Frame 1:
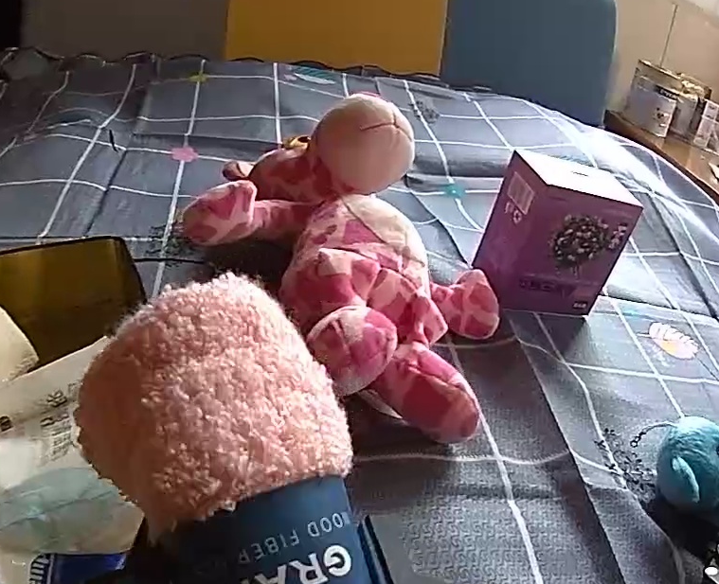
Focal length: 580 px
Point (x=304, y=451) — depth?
about 9.3 cm
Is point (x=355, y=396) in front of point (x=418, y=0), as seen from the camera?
yes
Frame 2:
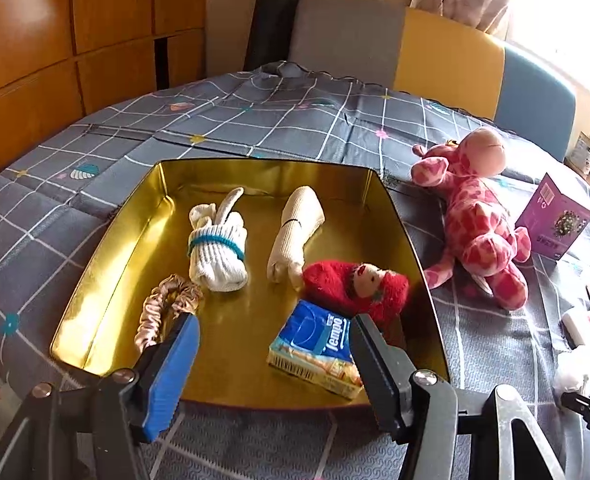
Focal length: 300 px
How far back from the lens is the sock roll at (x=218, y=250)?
about 24.4 cm
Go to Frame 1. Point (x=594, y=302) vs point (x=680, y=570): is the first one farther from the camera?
yes
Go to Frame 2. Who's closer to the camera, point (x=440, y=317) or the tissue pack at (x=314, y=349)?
the tissue pack at (x=314, y=349)
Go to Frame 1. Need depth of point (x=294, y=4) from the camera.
about 92.2 cm
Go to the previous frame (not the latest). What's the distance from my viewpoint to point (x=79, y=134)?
about 58.5 cm
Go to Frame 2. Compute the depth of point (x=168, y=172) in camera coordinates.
about 34.9 cm
